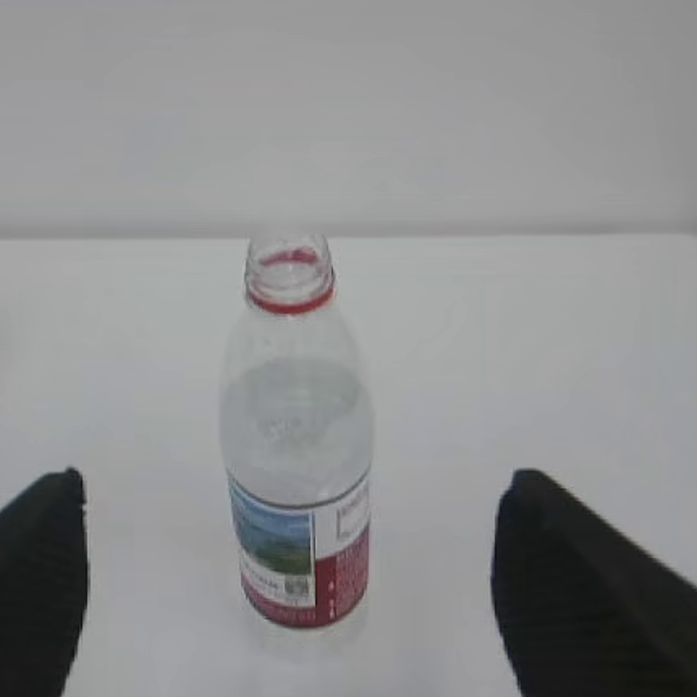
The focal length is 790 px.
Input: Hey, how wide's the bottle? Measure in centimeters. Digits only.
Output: 6.0
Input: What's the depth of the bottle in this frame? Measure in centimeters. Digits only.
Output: 29.7
